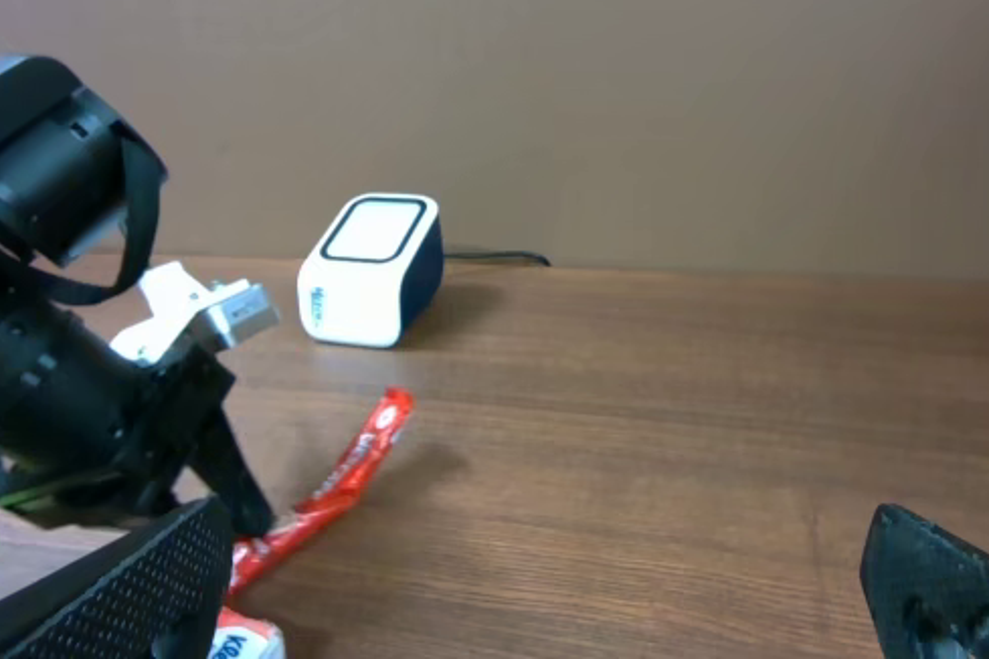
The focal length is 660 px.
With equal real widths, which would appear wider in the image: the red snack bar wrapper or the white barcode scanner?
the red snack bar wrapper

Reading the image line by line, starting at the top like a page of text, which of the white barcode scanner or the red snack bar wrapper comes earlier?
the white barcode scanner

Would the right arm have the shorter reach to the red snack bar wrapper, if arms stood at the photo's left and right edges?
no

